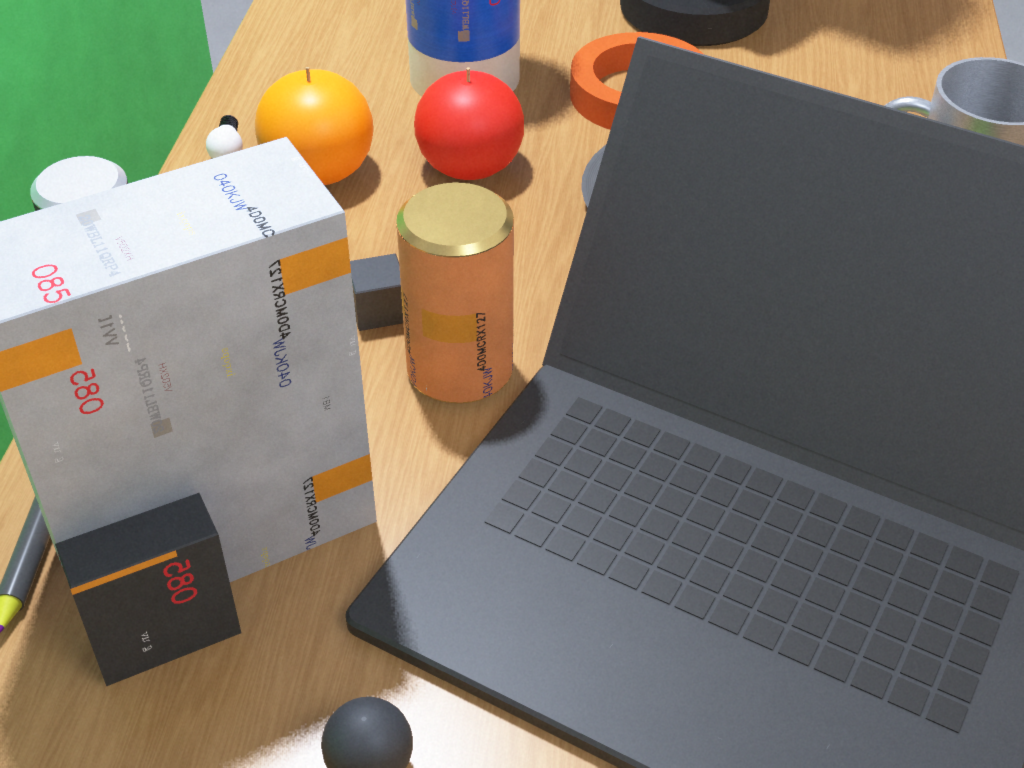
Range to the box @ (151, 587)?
It's roughly 25.4 inches from the lens.
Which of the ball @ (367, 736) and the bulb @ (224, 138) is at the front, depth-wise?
The ball is closest.
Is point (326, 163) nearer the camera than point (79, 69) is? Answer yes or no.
Yes.
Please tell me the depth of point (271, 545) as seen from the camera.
28.4 inches.
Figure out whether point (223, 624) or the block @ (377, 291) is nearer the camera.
That's point (223, 624).
